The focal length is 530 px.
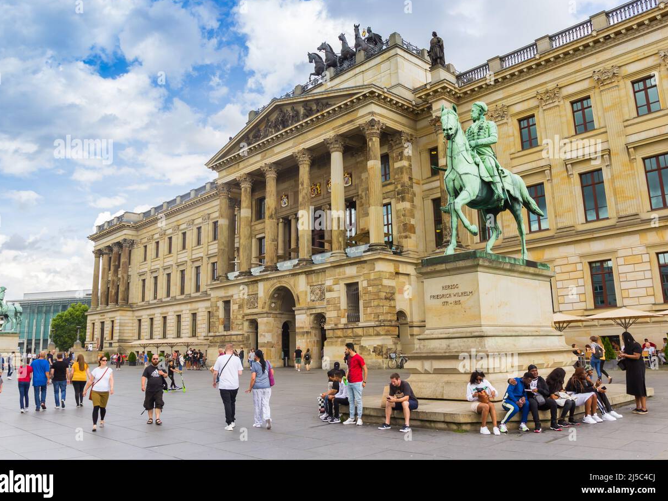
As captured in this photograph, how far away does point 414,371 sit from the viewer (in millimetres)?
13177

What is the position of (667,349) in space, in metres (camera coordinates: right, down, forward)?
(15.07, 4.46, 23.98)

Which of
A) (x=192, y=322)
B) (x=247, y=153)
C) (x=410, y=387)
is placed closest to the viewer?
(x=410, y=387)

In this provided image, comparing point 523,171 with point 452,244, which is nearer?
point 452,244

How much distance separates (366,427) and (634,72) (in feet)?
91.6

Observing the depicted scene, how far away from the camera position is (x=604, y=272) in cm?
2968

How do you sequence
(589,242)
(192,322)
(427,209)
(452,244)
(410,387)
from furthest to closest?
1. (192,322)
2. (427,209)
3. (589,242)
4. (452,244)
5. (410,387)

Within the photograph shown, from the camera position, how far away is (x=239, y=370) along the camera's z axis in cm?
1194

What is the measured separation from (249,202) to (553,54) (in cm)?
2587

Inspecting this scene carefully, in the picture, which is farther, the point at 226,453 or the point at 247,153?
the point at 247,153

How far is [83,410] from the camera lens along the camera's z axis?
15556 mm

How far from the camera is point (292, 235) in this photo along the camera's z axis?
44603mm

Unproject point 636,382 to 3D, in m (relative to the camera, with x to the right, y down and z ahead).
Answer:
(6.54, 2.86, 11.47)

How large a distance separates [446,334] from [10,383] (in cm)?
2832

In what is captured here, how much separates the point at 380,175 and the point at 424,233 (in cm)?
535

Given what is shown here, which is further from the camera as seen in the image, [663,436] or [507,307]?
[507,307]

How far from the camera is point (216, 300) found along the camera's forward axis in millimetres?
45736

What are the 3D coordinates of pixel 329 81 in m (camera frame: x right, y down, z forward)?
(-0.37, -13.97, 43.46)

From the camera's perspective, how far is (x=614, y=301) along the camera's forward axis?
2907 centimetres

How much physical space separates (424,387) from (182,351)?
53.2 meters

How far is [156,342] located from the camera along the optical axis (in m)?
60.7

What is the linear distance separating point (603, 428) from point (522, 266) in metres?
4.90
